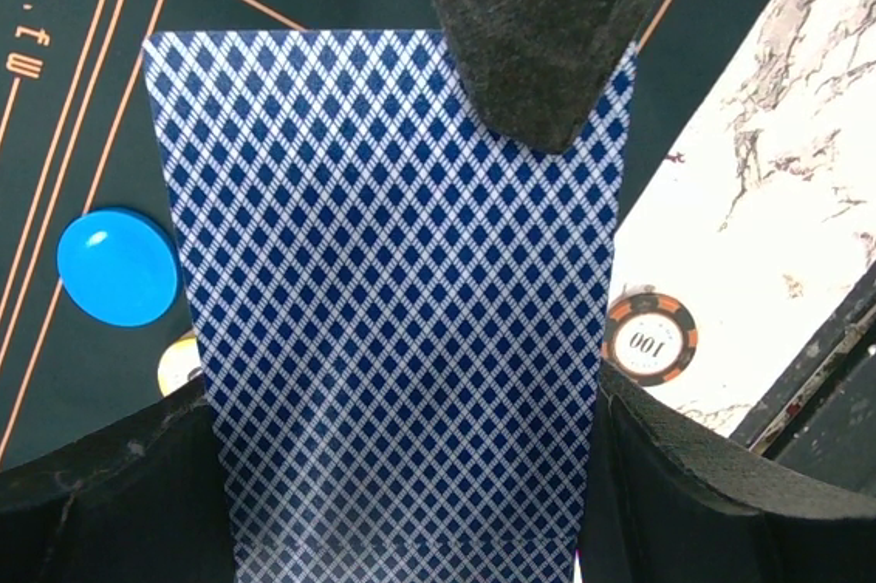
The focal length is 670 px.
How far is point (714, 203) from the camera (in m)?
0.258
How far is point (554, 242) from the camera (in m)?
0.098
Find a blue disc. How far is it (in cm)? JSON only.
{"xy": [116, 266], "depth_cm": 27.2}
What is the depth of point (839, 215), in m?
0.258
